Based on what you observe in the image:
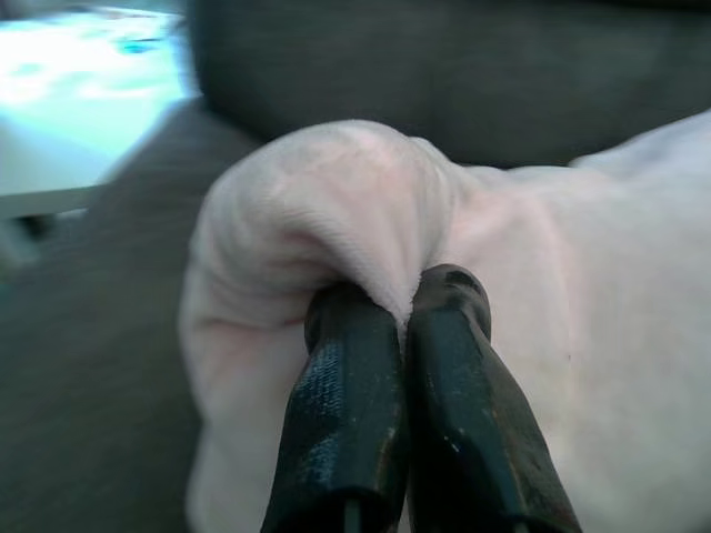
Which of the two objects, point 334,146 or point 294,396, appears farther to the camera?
point 334,146

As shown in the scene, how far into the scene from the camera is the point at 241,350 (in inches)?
4.47

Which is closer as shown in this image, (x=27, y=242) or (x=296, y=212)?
(x=296, y=212)

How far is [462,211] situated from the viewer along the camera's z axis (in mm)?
122

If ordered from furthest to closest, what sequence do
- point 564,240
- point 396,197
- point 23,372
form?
point 23,372
point 564,240
point 396,197

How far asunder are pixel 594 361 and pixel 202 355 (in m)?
0.101

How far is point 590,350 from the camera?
112mm

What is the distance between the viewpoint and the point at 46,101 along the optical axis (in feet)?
3.040

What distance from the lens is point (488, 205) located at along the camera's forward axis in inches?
5.08

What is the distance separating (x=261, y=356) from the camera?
4.31 inches

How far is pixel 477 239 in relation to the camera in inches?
4.61

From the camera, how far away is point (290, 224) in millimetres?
76

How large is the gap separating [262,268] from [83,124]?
98.4 cm

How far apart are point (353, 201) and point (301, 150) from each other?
0.052 feet

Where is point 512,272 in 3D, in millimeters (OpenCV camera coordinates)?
(40, 3, 115)

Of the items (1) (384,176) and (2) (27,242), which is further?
(2) (27,242)

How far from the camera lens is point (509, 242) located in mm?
122

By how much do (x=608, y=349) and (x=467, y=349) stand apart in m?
0.068

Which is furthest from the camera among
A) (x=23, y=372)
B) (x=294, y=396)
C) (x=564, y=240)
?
(x=23, y=372)

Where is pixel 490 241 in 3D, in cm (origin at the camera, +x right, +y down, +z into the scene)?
(3.5, -0.6, 11.9)

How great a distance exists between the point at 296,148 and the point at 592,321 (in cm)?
8.8

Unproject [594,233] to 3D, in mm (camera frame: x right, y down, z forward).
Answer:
(72, -9, 135)
